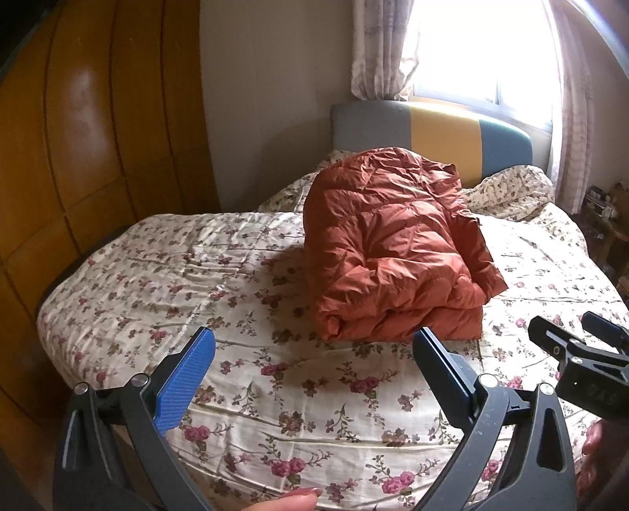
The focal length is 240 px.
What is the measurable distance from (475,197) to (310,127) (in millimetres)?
1037

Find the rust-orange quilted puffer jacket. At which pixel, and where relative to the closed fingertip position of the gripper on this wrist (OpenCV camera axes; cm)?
[393, 251], offset (9.2, -4.6, 13.6)

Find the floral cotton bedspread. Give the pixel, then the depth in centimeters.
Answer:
(274, 393), 22.9 centimeters

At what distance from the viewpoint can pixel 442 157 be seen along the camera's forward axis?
3.147 feet

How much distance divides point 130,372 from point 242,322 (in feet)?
0.651

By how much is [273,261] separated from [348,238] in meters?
0.199

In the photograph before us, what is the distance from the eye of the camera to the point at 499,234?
507mm

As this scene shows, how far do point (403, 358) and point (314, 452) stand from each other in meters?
0.146

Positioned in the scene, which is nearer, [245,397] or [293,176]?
[245,397]

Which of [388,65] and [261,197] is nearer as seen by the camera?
[388,65]

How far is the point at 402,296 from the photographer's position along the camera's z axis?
23.3cm

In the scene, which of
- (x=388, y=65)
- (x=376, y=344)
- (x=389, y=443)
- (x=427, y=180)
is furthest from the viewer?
(x=388, y=65)

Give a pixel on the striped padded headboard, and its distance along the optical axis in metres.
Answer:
[432, 130], 0.927 metres

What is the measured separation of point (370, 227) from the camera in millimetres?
291

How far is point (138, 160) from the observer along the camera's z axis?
978 millimetres

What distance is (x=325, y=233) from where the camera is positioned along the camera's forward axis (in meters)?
0.299

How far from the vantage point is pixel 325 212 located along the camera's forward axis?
0.317 m

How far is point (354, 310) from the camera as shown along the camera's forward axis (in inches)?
9.40

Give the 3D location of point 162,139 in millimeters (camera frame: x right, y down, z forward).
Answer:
(-912, -738, 1112)

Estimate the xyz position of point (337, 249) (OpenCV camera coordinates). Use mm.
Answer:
(28, -14, 276)
